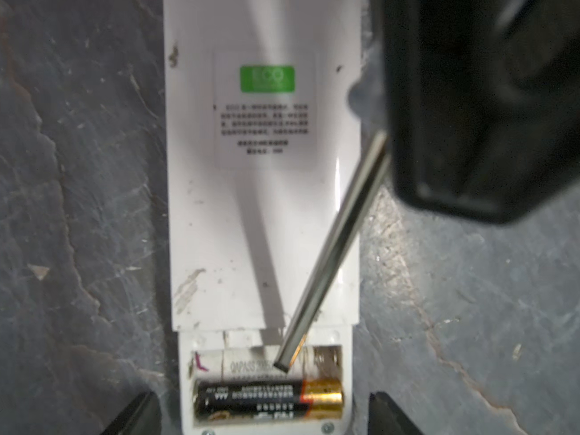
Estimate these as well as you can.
<question>what length is the battery at (258, 399)
[cm] Roughly is fine.</question>
<answer>4 cm</answer>
<question>So how far away from us is the battery at (258, 399) in this picture? [cm] Roughly is fine.</question>
<answer>9 cm</answer>
